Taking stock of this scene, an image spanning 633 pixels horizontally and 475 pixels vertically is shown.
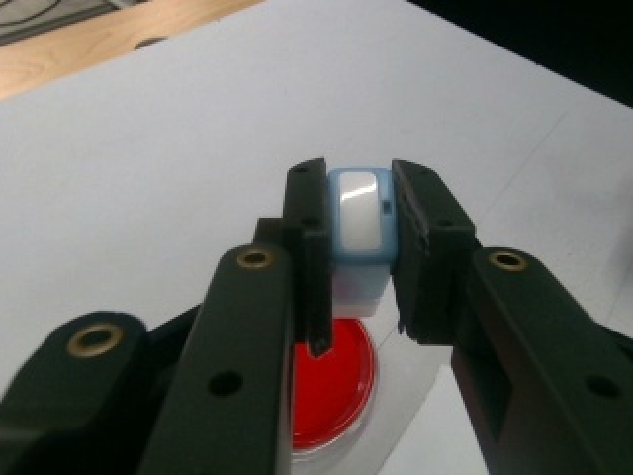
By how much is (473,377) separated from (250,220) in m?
0.194

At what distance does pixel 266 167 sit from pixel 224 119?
0.057 m

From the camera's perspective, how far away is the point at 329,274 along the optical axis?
0.089 m

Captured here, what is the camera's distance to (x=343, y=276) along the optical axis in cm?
10.6

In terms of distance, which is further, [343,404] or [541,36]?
[541,36]

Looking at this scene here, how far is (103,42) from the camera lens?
1.260 feet

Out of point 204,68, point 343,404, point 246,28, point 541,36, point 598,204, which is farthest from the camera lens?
point 541,36

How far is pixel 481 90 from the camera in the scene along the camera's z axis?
1.253 ft

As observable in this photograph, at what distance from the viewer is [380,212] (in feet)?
0.341

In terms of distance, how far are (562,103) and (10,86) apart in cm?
46.2

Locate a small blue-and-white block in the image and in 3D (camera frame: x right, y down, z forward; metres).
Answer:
(361, 224), at (0.011, -0.003, 0.103)

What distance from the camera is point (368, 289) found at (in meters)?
0.113

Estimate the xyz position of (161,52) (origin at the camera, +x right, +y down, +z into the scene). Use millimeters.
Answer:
(-128, -153, 354)

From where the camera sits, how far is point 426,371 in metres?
0.211

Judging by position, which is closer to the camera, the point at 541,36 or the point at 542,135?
the point at 542,135

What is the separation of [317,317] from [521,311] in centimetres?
4.2

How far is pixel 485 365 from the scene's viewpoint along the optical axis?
0.257ft

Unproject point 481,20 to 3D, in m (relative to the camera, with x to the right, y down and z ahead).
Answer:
(0.225, -0.295, 0.573)
